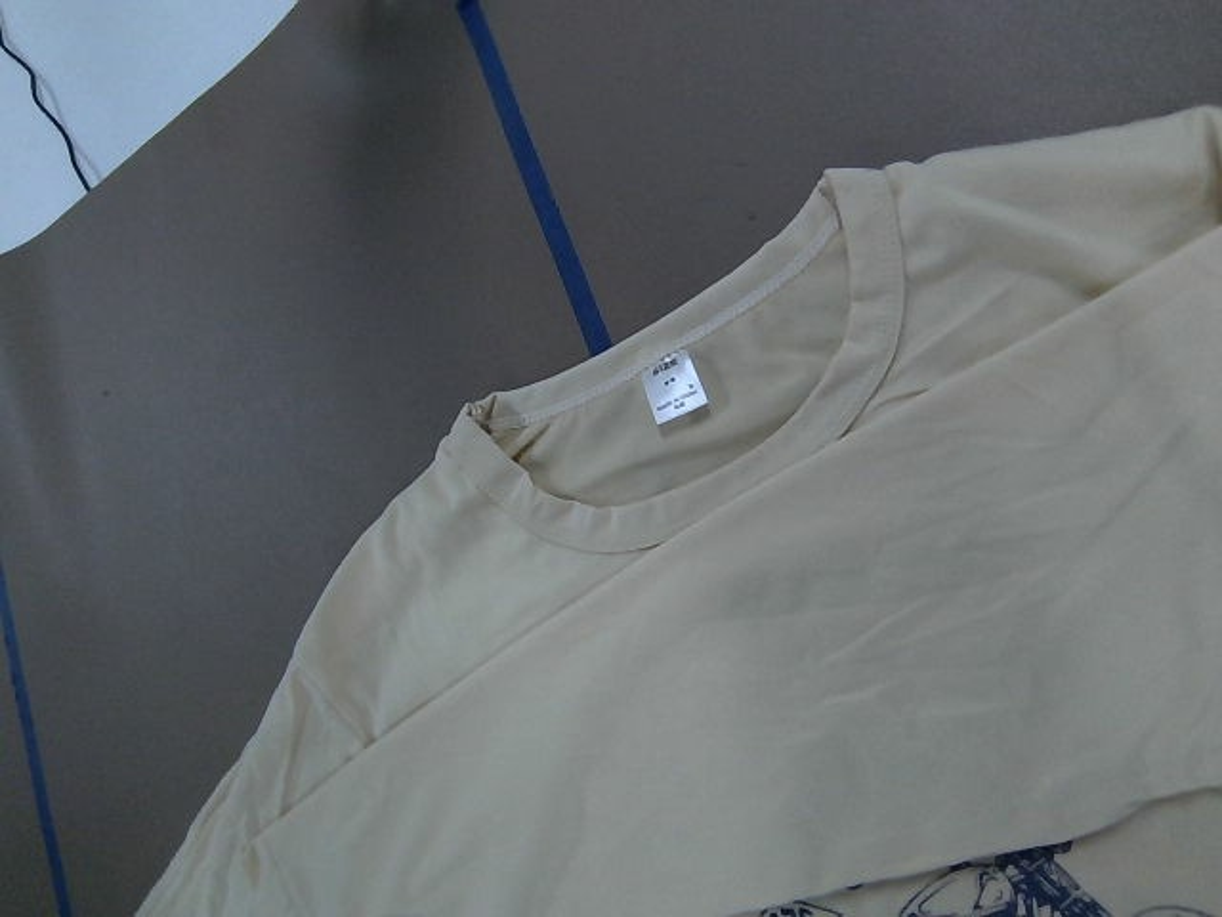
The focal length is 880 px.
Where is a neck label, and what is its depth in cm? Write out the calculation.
Position in the image: (678, 388)
Endpoints: (647, 397), (697, 377)
Apparent span = √((697 - 647)² + (397 - 377)²) = 54 px
Actual span ≈ 2.0 cm
Distance = focal length × actual span / apparent span = 880 × 2.0 / 54 = 32.6 cm
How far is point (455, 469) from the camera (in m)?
0.37
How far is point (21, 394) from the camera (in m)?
0.52
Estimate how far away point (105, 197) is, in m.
0.49
